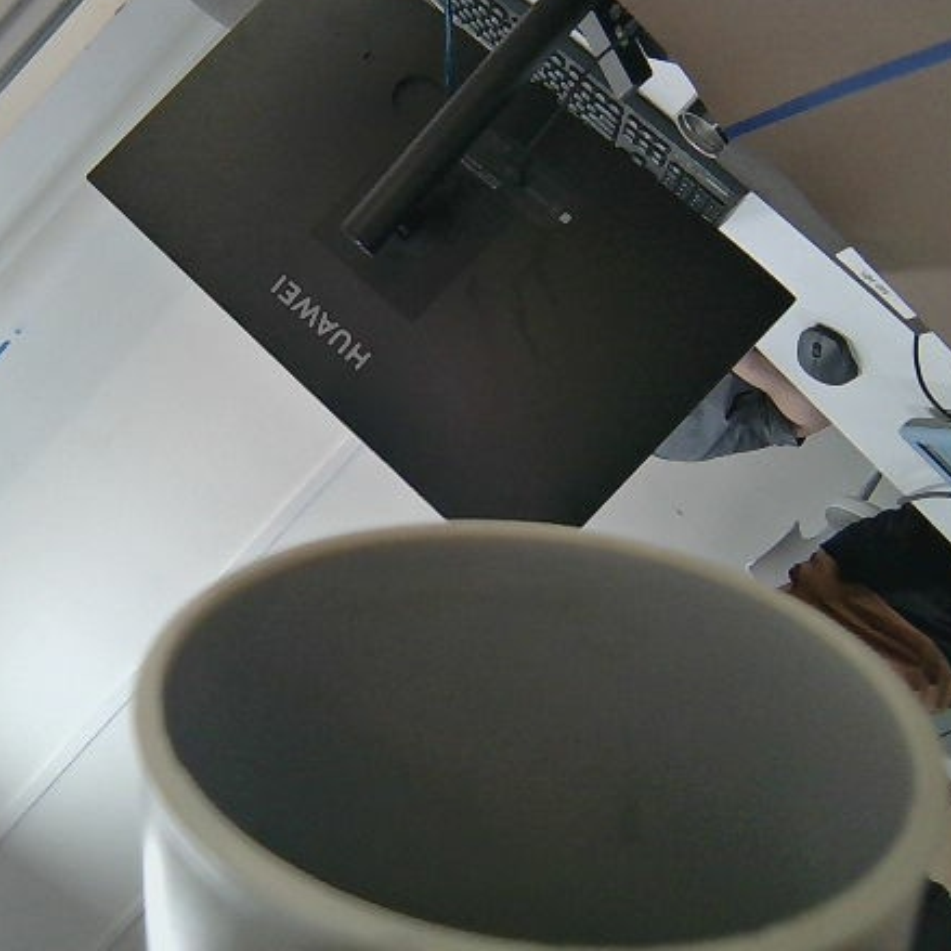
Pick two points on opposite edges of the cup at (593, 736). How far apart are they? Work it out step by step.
Actual size ≈ 8.1 cm
Edges: (137, 736), (932, 736)
Apparent size = 932 − 137 = 795 px
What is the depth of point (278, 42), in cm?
88.0
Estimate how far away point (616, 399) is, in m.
0.781
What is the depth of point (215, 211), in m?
0.854
